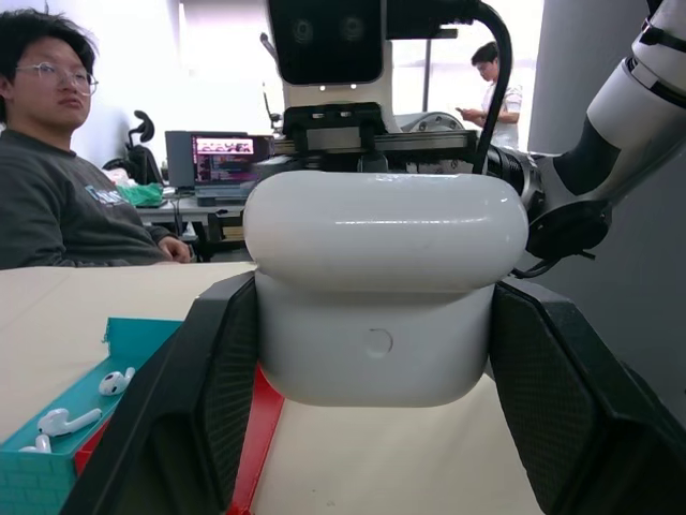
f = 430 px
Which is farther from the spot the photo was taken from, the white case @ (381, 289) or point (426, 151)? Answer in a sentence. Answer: Seen from the camera, of the white case @ (381, 289) and point (426, 151) the further one is point (426, 151).
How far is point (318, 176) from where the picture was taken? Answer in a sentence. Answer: From the lens, point (318, 176) is about 8.2 centimeters away.
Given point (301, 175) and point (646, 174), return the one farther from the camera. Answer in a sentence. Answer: Of point (301, 175) and point (646, 174), the one farther from the camera is point (646, 174).
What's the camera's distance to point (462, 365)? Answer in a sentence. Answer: The distance between the camera and point (462, 365) comes out to 8.8 centimeters.
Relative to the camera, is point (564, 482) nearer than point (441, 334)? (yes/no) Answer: yes
